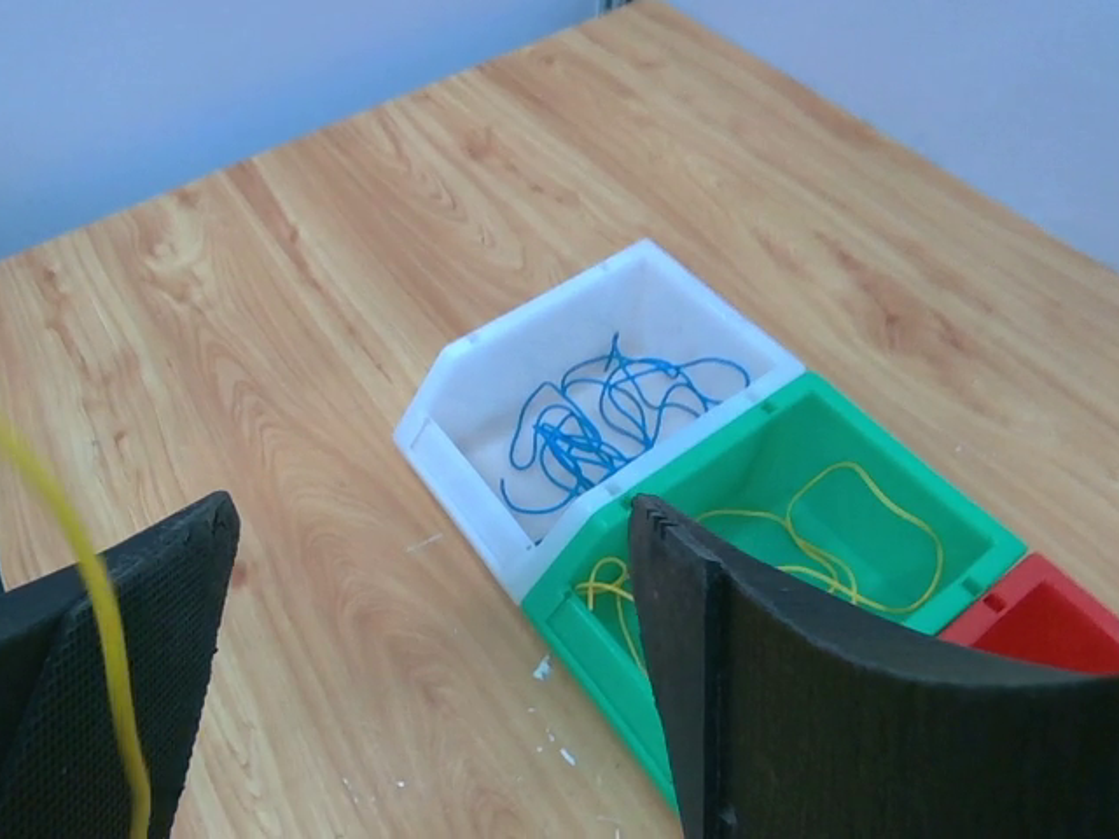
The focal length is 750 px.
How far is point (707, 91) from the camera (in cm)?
64.5
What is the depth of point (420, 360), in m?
0.494
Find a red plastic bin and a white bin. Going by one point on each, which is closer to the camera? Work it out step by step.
Red plastic bin: at (1034, 621), depth ≈ 31.6 cm
White bin: at (637, 298), depth ≈ 44.5 cm
Comparison: 31.6 < 44.5
Closer to the camera: red plastic bin
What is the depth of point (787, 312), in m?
0.500
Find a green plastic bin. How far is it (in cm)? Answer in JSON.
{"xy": [801, 432], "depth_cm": 37.7}
